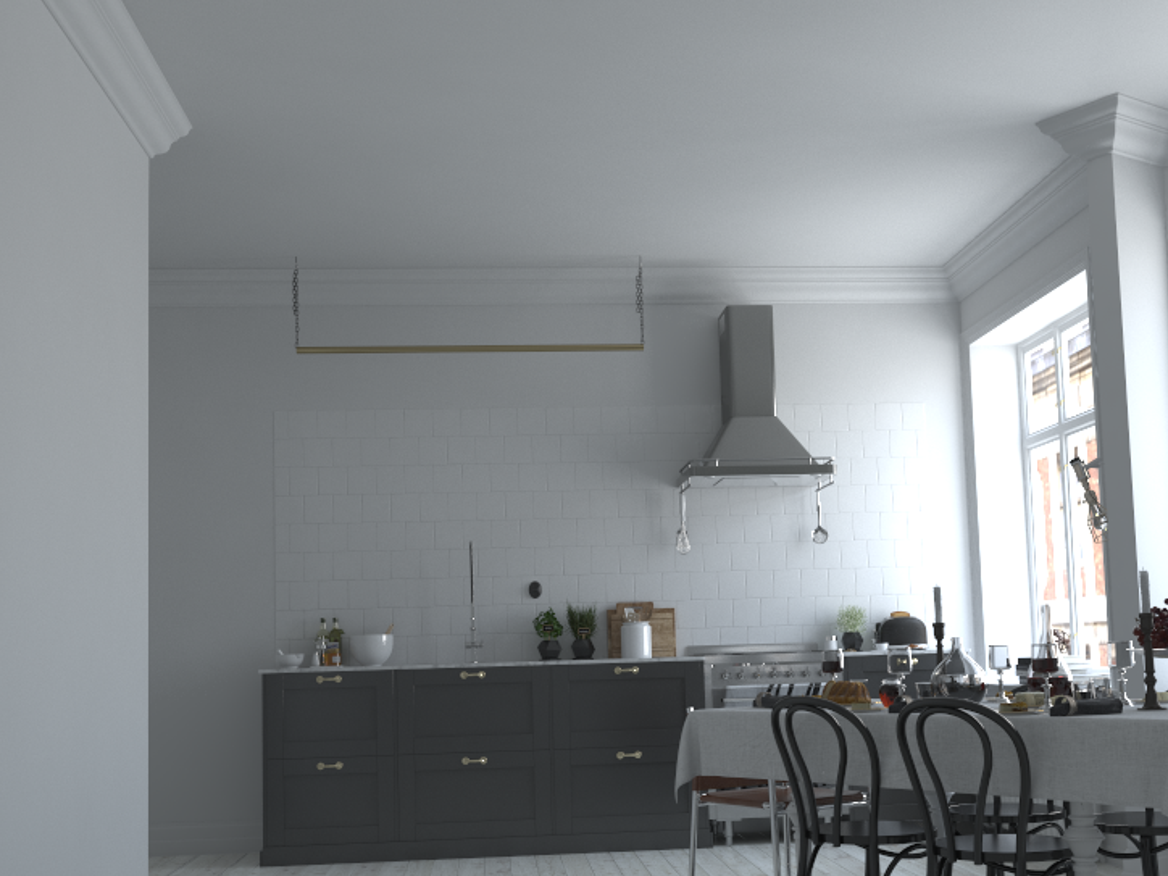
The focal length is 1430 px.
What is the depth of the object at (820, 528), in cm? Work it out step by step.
Opposite edges: (820, 494), (817, 544)
True size ≈ 29.8 cm
Size in the image = √((820 - 817)² + (544 - 494)²) = 50 px
Depth = focal length · true size / size in the image = 1430 · 29.8 / 50 = 852.3 cm
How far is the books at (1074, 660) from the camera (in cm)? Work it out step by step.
Opposite edges: (1016, 661), (1093, 661)
True size ≈ 40.6 cm
Size in the image = 1093 - 1016 = 77 px
Depth = focal length · true size / size in the image = 1430 · 40.6 / 77 = 754.0 cm
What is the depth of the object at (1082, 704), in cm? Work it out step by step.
Opposite edges: (1050, 707), (1123, 704)
True size ≈ 21.6 cm
Size in the image = √((1123 - 1050)² + (707 - 704)²) = 73 px
Depth = focal length · true size / size in the image = 1430 · 21.6 / 73 = 423.1 cm
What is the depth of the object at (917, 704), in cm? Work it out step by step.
Opposite edges: (888, 711), (957, 699)
True size ≈ 22.8 cm
Size in the image = √((957 - 888)² + (711 - 699)²) = 70 px
Depth = focal length · true size / size in the image = 1430 · 22.8 / 70 = 465.8 cm
